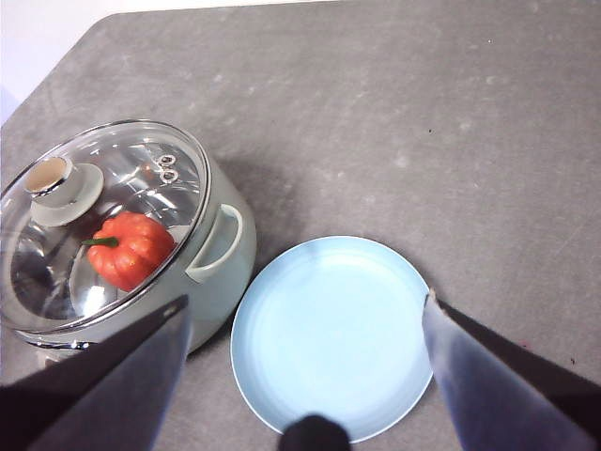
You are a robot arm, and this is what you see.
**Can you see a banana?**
No.

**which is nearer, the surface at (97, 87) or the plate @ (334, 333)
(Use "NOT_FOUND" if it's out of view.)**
The plate @ (334, 333).

